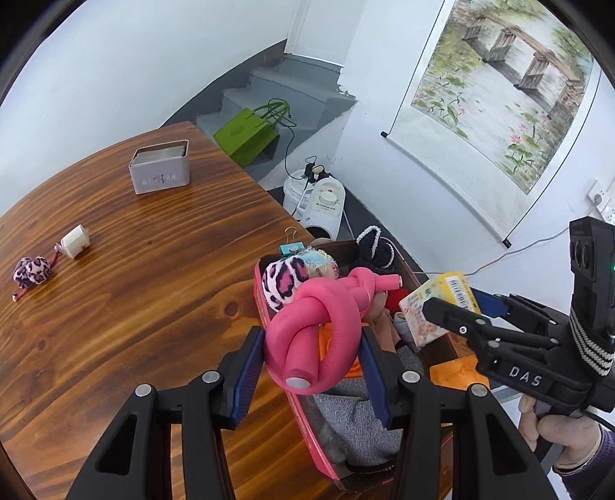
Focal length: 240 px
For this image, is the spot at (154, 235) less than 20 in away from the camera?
yes
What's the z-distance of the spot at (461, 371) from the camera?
around 6.7 in
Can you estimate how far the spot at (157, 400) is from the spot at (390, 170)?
around 49.7 in
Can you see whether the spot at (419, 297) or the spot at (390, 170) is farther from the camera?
the spot at (390, 170)
